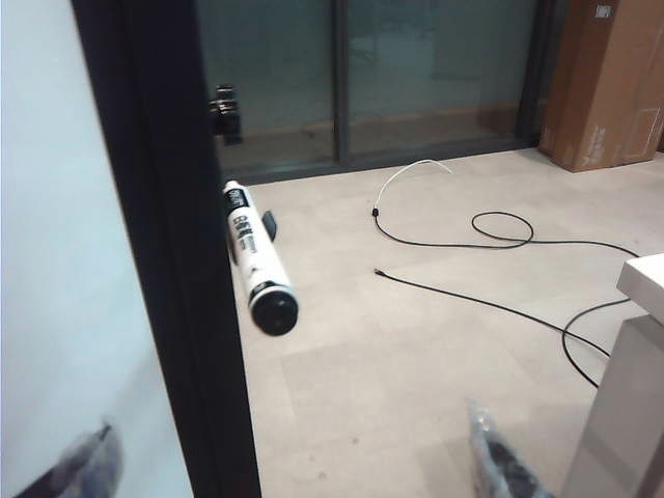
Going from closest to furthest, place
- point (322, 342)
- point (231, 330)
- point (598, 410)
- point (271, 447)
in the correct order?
point (231, 330) → point (598, 410) → point (271, 447) → point (322, 342)

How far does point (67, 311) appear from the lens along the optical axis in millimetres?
192

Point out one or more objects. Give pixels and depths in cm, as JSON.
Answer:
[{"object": "cardboard box", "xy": [607, 83], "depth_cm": 213.6}, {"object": "white block", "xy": [627, 394], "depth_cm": 35.7}, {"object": "pen", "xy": [254, 259], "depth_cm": 16.5}]

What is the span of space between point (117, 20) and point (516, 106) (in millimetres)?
2668

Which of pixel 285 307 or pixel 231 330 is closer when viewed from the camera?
pixel 285 307

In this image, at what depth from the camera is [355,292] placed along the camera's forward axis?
1540 millimetres

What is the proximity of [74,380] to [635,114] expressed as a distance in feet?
8.797

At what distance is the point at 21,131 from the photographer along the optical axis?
0.157 metres

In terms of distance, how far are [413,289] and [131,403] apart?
1372mm

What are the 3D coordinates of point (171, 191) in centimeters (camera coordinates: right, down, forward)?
(-5.9, -2.0, 16.8)

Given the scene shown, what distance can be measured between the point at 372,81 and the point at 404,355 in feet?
4.629

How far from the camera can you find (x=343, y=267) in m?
1.668

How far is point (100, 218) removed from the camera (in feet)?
0.582

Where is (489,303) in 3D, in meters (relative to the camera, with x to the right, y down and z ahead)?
(0.476, 0.176, 1.486)

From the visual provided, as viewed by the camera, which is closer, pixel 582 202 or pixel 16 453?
pixel 16 453

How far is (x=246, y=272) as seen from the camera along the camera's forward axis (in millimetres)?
162

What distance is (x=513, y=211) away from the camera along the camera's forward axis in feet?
6.694

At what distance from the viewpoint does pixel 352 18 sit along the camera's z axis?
2037mm
